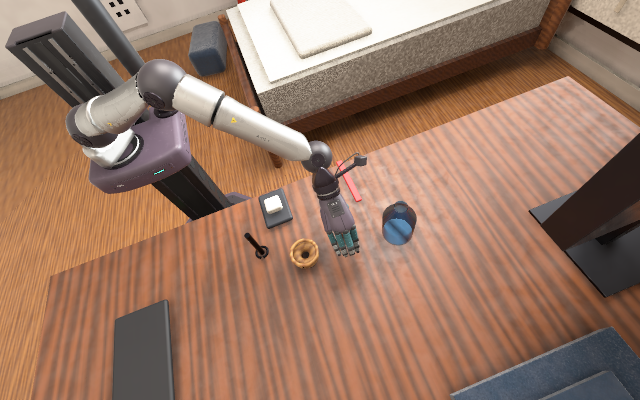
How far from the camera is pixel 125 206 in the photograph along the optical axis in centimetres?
208.6

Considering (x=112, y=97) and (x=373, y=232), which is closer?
(x=112, y=97)

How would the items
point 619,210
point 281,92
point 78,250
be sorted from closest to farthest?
1. point 619,210
2. point 281,92
3. point 78,250

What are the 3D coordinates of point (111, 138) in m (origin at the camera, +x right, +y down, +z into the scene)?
(-0.564, -0.166, 0.804)

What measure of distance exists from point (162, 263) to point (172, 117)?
464 millimetres

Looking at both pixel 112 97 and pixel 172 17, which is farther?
pixel 172 17

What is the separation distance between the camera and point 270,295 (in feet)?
2.760

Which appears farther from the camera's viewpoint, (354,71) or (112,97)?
(354,71)

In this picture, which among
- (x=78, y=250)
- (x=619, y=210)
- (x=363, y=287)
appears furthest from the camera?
(x=78, y=250)

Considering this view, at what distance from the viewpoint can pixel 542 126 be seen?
0.990m

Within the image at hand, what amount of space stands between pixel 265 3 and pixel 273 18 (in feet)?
0.754

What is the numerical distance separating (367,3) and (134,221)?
2085 millimetres

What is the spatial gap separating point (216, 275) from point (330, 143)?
1.400 metres

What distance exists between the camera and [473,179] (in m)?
0.929

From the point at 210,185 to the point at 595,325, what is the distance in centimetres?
136.5

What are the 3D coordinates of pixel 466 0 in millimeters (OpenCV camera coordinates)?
(853, -1161, 1731)

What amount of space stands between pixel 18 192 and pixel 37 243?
0.629 m

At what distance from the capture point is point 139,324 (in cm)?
83.9

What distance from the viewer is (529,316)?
0.717 meters

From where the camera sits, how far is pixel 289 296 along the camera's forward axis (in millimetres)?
831

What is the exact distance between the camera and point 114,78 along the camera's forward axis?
870 mm

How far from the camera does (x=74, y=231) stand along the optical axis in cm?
204.2

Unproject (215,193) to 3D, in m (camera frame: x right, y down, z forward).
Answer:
(-0.487, -0.030, 1.386)
